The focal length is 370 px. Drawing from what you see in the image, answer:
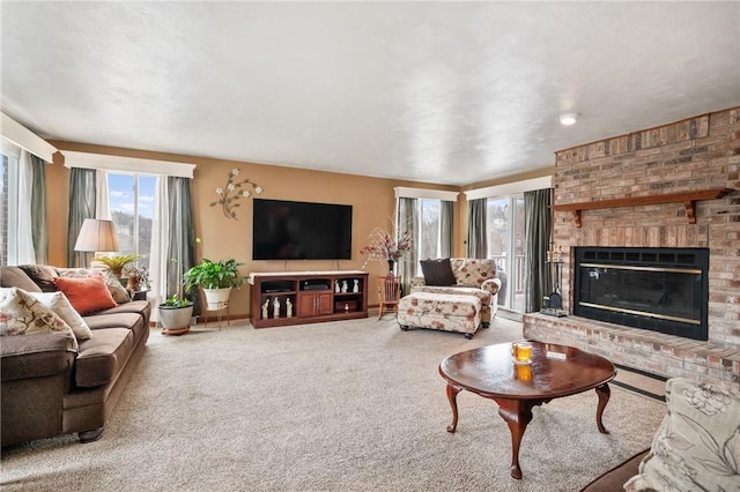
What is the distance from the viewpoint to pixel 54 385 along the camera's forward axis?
2.02 m

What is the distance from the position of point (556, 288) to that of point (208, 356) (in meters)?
4.09

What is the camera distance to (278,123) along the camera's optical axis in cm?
363

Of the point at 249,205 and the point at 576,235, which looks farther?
the point at 249,205

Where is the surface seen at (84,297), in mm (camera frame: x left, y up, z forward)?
(2546, -460, 3264)

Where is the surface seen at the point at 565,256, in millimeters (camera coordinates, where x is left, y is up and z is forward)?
(-2406, -135, 4484)

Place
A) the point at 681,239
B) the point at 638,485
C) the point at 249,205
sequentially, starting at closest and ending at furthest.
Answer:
1. the point at 638,485
2. the point at 681,239
3. the point at 249,205

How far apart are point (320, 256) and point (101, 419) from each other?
3.91 m

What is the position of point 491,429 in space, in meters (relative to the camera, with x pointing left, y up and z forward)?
(-0.76, -1.14, 2.28)

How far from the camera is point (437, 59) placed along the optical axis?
234cm

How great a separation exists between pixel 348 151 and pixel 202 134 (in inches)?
67.3

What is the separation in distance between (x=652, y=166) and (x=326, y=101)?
10.6 feet

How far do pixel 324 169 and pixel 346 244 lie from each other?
1267 millimetres

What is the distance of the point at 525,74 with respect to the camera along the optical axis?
99.6 inches

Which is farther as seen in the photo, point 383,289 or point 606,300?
point 383,289

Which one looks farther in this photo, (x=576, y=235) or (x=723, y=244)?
(x=576, y=235)

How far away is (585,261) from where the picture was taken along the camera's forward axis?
4.32 meters

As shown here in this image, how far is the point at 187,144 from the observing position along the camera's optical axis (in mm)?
4469

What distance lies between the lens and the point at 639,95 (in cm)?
282

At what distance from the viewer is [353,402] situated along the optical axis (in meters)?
2.65

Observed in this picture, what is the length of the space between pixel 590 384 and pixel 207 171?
5.03 metres

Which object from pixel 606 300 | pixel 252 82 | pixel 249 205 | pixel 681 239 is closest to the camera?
pixel 252 82

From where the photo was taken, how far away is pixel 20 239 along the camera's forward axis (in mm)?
3861
